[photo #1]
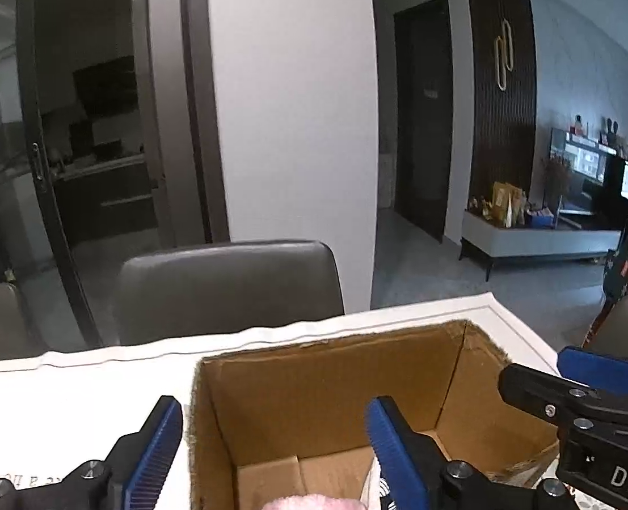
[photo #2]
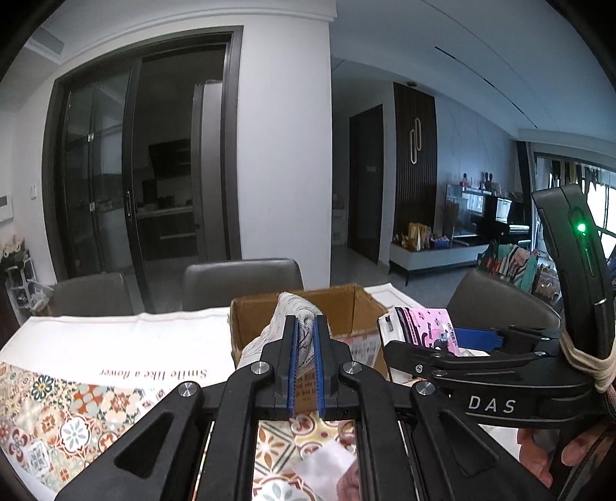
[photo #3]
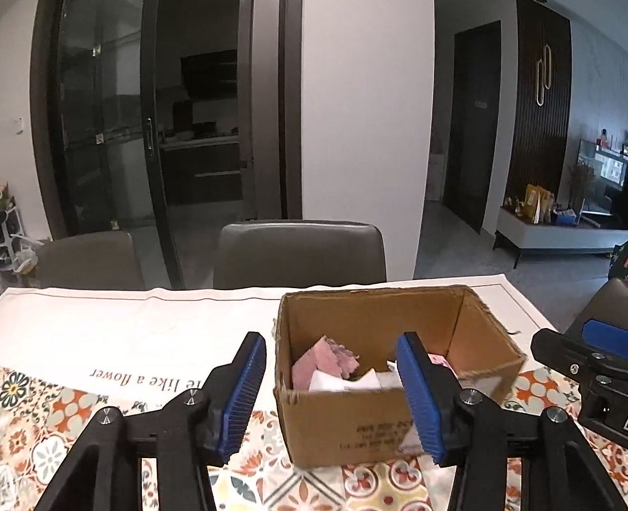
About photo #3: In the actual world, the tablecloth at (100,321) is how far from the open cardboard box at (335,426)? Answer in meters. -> About 0.53 m apart.
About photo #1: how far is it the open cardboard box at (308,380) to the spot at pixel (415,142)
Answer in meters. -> Looks like 3.13 m.
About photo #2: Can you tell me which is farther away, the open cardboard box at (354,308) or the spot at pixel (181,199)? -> The farther one is the spot at pixel (181,199).
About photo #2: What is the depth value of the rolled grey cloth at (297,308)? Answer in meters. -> It's roughly 0.13 m from the lens.
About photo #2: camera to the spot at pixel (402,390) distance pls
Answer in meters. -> It's 0.07 m away.
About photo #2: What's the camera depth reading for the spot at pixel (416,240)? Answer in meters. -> The spot at pixel (416,240) sits about 2.30 m away.
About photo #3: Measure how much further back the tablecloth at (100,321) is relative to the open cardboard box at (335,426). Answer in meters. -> 0.27 m, approximately.
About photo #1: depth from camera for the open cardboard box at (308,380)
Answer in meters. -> Roughly 0.26 m from the viewpoint.
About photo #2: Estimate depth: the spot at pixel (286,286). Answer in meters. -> Somewhere near 0.70 m.
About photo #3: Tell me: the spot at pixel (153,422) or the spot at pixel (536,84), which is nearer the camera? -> The spot at pixel (153,422) is in front.
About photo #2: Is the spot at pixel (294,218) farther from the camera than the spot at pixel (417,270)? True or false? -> false
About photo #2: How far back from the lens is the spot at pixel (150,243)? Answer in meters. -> Looks like 2.91 m.
